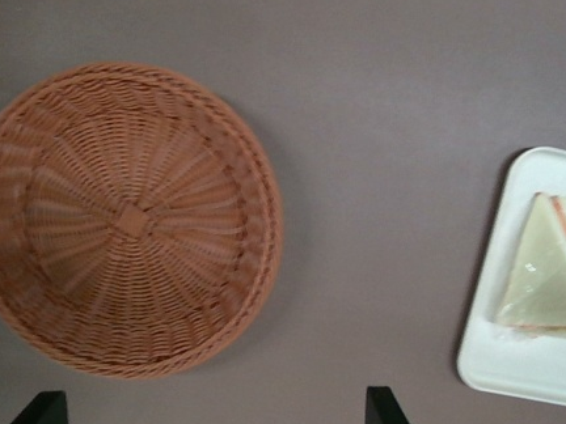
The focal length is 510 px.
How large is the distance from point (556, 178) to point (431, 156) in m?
0.132

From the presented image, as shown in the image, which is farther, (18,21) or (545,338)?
(545,338)

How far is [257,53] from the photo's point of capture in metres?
0.503

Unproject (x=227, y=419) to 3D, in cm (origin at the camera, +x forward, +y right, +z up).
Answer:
(55.1, -6.1, -22.8)

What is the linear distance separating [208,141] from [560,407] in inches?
18.90

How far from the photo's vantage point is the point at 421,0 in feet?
1.638

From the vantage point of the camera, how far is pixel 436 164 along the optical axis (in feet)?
1.704

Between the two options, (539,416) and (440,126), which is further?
(539,416)

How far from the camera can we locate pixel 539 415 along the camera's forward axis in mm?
555

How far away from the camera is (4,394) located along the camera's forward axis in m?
0.544

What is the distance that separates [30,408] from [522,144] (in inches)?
20.13

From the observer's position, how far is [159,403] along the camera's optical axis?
1.795 ft

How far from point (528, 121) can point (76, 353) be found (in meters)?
0.506

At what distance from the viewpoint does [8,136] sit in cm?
46.0

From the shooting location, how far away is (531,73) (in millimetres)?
509

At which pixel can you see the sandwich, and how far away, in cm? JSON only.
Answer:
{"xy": [558, 275], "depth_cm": 53.3}

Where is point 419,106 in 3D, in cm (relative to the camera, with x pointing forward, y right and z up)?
(51.2, 13.8, 10.6)
